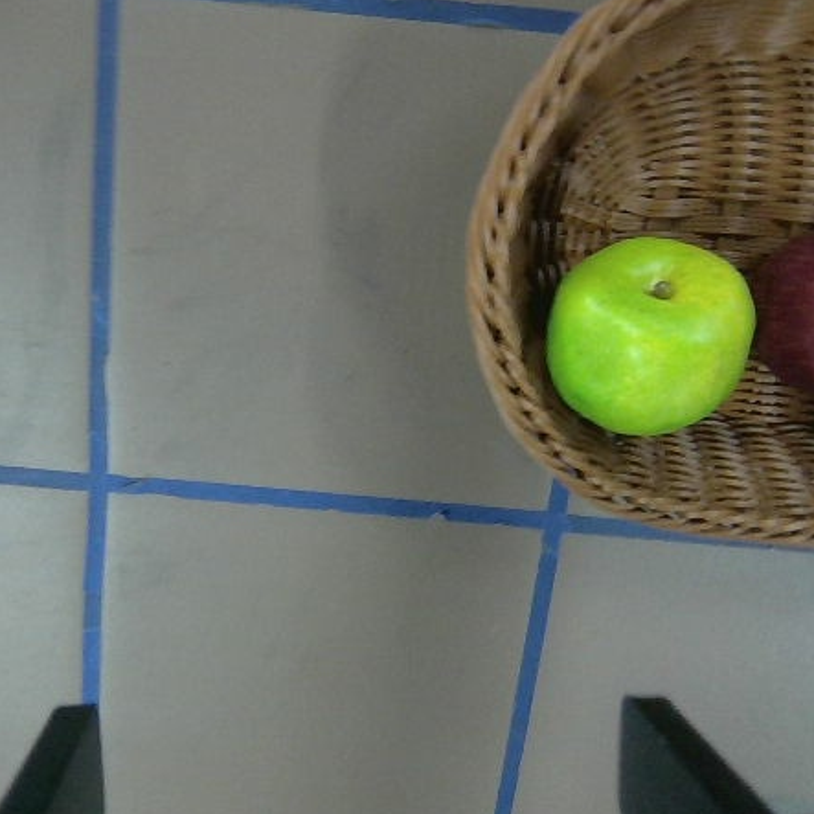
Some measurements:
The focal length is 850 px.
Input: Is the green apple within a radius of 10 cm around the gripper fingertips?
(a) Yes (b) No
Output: (b) No
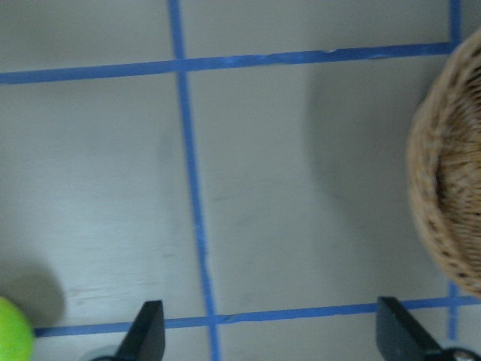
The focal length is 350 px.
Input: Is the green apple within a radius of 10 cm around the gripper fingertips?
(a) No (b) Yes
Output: (a) No
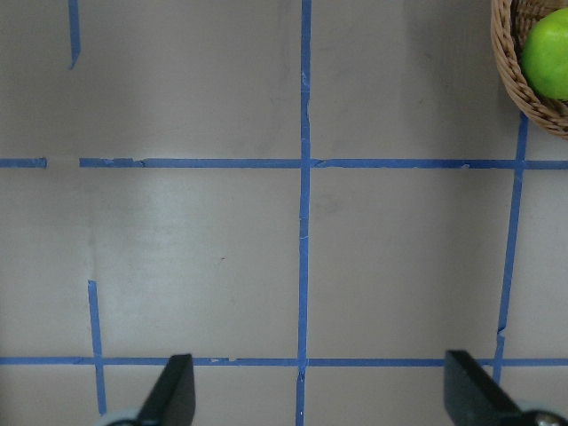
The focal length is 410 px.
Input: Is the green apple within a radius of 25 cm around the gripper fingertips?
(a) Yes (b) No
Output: (b) No
